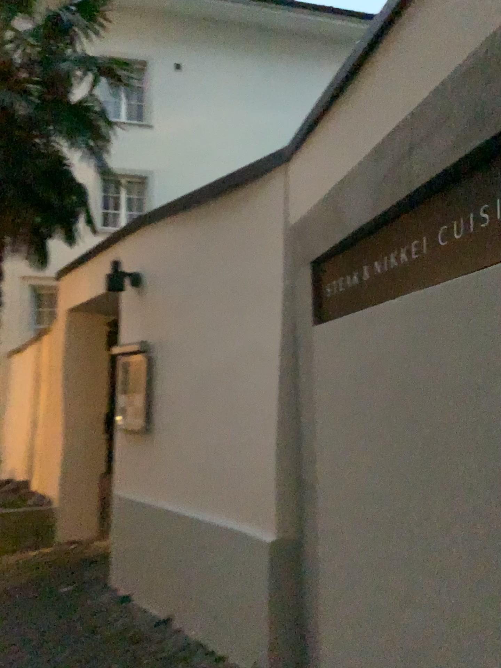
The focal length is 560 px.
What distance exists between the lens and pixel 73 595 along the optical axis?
3668 millimetres

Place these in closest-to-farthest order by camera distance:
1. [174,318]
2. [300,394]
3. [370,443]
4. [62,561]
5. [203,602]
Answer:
[370,443], [300,394], [203,602], [174,318], [62,561]

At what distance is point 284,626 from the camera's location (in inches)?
99.0

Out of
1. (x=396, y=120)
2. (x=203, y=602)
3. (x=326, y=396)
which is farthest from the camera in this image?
(x=203, y=602)

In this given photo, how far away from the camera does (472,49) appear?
1.34 meters

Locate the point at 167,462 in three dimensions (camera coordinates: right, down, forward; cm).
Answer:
(-50, 81, 337)

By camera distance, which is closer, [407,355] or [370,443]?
[407,355]

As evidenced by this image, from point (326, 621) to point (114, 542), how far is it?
2005mm

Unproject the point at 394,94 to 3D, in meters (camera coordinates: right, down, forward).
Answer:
(0.45, -0.72, 1.73)

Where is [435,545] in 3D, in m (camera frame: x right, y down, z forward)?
(0.49, 0.58, 1.47)

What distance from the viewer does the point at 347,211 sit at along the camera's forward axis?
82.5 inches

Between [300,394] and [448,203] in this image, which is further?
[300,394]

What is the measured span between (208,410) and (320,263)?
44.9 inches

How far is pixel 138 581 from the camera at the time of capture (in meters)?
3.47

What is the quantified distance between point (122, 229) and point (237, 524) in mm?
2307

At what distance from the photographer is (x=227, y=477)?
290cm

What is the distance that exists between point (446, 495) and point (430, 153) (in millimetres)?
909

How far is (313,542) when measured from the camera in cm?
237

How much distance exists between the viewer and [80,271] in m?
4.90

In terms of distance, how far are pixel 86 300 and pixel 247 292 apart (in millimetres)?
2393

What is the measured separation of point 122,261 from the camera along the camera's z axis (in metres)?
4.13

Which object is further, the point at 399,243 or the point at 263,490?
the point at 263,490

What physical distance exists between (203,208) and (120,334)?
114cm
